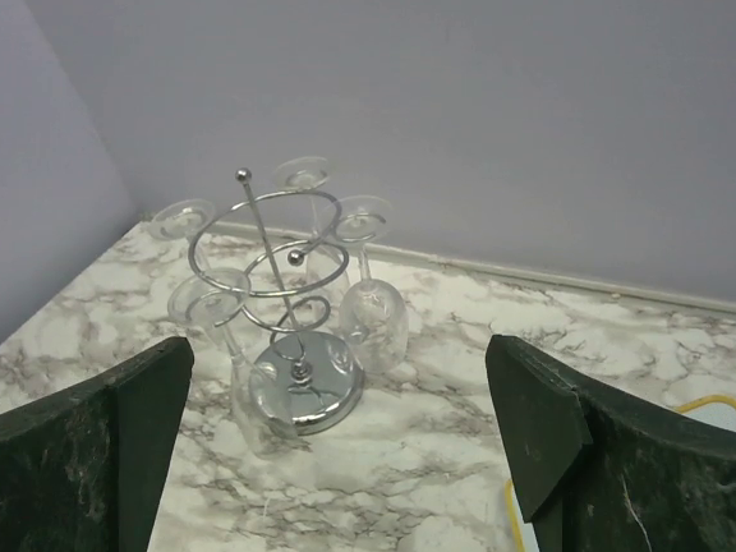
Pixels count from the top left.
Quick check: how far is the point at [148, 409] from the point at [720, 162] in centimetres? Digits only.
Answer:
63.1
Determine the distance from the point at [481, 180] to the point at [582, 161]. Report lengths in centimetres. Digits only.
Answer:
12.7
Tell me the depth offset from the point at [148, 409] to the point at [582, 161]. Report lengths in centimetres. Digits only.
Answer:
48.9
